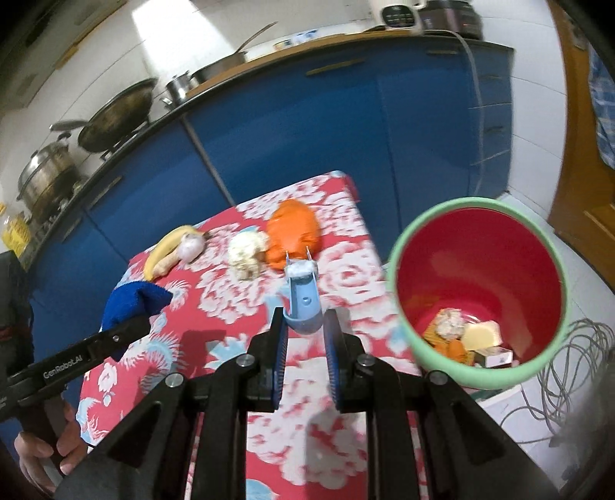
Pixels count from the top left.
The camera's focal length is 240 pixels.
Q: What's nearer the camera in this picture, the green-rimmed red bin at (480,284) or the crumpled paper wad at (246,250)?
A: The crumpled paper wad.
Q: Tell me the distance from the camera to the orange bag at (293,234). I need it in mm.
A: 269 millimeters.
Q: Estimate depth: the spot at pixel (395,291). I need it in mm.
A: 242 millimeters.
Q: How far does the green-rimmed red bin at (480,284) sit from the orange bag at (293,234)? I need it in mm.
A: 338 millimeters.
